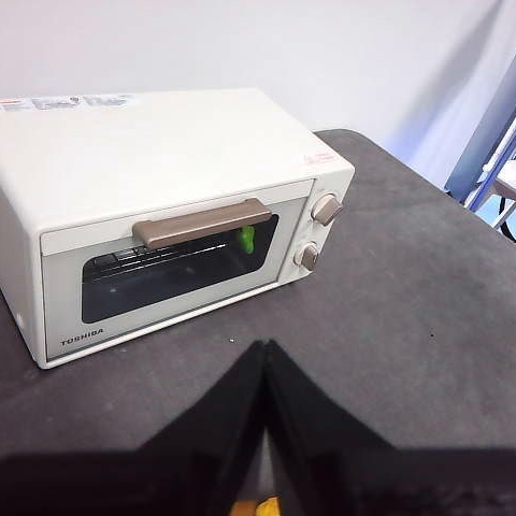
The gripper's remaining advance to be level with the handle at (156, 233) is 0.286 m.
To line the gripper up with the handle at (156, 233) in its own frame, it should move 0.091 m to the left and 0.053 m down.
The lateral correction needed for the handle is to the left.
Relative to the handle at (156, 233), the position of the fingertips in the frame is lower.
